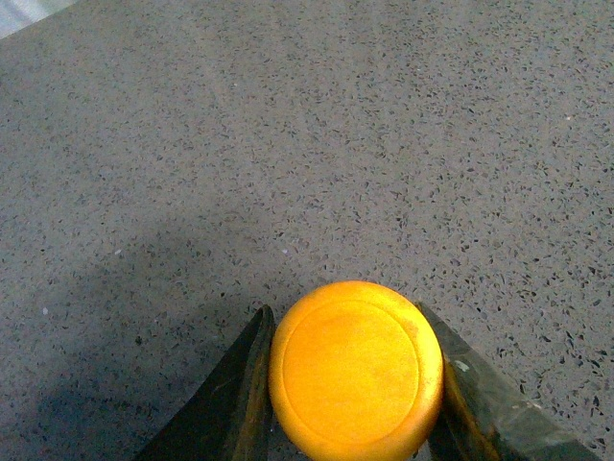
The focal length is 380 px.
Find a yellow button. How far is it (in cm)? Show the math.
Position in the image: (357, 369)
Edges: (270, 371), (441, 371)
Apparent span = 441 − 270 = 171 px
True span ≈ 3.5 cm
Depth = focal length × true span ÷ apparent span = 380 × 3.5 ÷ 171 = 7.8 cm
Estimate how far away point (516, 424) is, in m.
0.061
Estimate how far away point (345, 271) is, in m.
0.168
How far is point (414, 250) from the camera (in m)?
0.167
